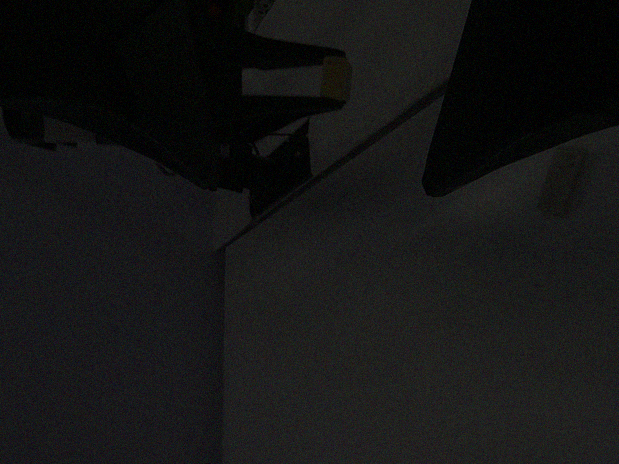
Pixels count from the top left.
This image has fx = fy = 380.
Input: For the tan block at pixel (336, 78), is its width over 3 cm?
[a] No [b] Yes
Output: a
